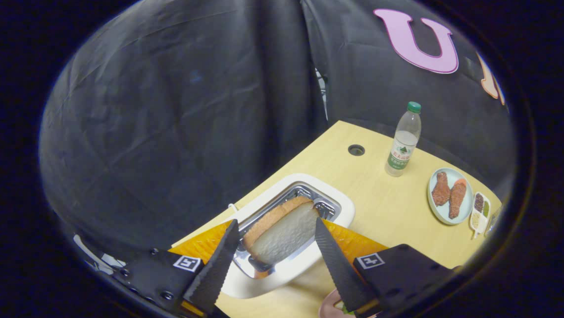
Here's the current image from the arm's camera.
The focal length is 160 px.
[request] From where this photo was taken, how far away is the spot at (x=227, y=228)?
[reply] 11.8 cm
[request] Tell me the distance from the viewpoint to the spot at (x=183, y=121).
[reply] 40.6 cm
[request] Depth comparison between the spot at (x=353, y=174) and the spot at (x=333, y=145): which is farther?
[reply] The spot at (x=333, y=145)
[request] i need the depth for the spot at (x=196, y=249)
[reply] 7.8 cm
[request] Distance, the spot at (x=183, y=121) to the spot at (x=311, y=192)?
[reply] 42.4 cm
